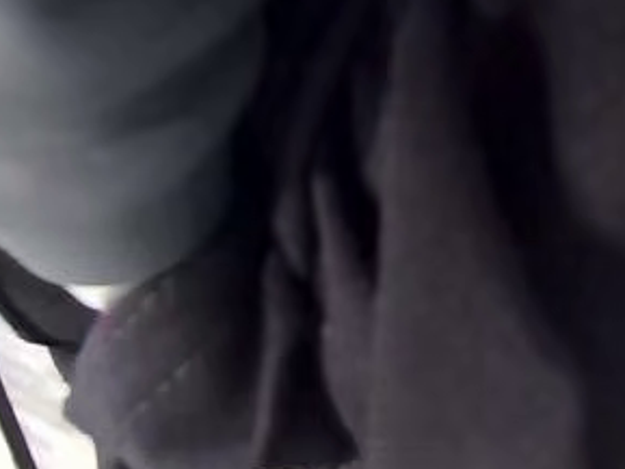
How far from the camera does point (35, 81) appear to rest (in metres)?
0.075

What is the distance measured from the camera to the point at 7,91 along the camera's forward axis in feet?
0.244

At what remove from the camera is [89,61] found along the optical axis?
74 mm

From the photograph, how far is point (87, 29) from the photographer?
0.236 ft

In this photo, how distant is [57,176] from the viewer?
0.073 meters
